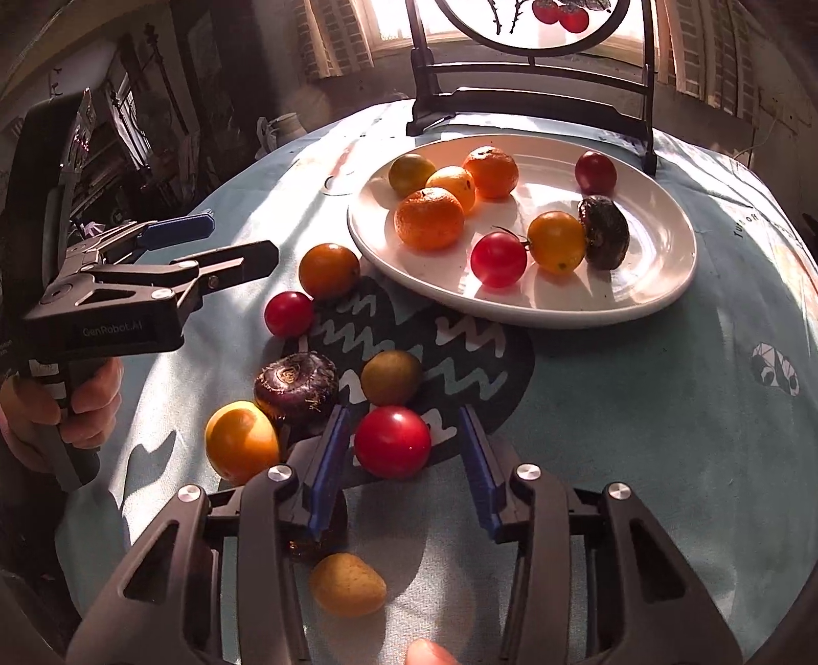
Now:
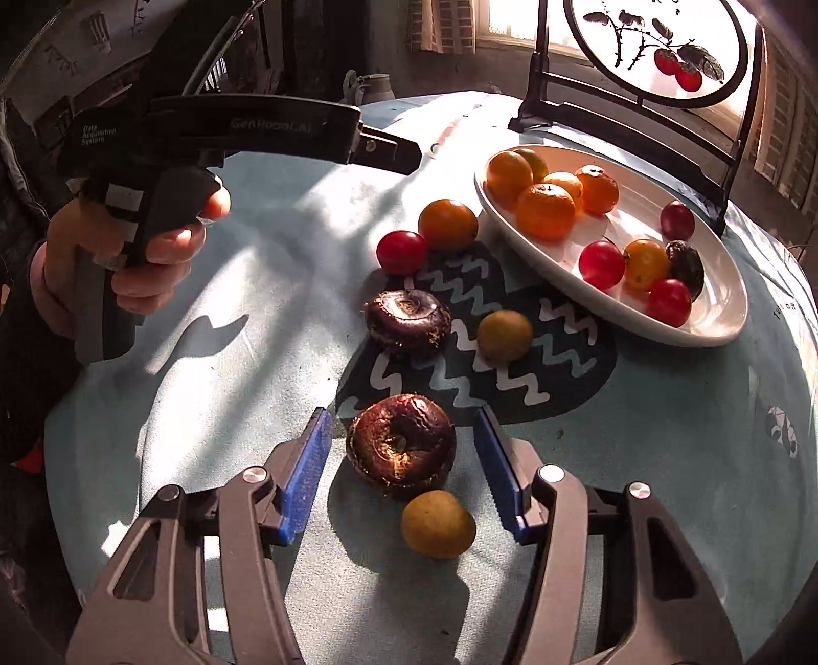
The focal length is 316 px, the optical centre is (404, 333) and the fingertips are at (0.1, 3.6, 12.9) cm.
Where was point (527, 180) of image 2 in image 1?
[402, 192]
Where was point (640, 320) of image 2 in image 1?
[544, 316]
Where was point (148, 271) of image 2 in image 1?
[85, 418]
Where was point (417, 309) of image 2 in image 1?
[298, 375]
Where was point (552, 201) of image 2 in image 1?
[427, 208]
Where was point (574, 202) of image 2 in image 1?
[459, 198]
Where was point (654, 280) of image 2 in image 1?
[566, 254]
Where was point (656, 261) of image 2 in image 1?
[566, 231]
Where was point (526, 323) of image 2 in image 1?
[403, 361]
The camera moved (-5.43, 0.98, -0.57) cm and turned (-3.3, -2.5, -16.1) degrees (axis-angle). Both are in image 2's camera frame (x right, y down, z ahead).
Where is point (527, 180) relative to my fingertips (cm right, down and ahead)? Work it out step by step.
Same point in image 1: (402, 192)
Lens distortion: too large to triangulate
Depth by eye ≈ 20.1 cm
Right of the camera ≈ 9.1 cm
Down from the camera ≈ -11.3 cm
Offset = (right, down, depth) - fingertips = (9.1, -11.3, 20.1) - (0.1, 3.6, 12.9) = (9.0, -14.9, 7.2) cm
Between the fingers? no
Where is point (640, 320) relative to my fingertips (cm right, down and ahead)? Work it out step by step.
Same point in image 1: (544, 316)
Lens distortion: too large to triangulate
Depth by eye ≈ 12.3 cm
Right of the camera ≈ 11.6 cm
Down from the camera ≈ -0.6 cm
Offset = (right, down, depth) - fingertips = (11.6, -0.6, 12.3) - (0.1, 3.6, 12.9) = (11.5, -4.2, -0.6) cm
Between the fingers? no
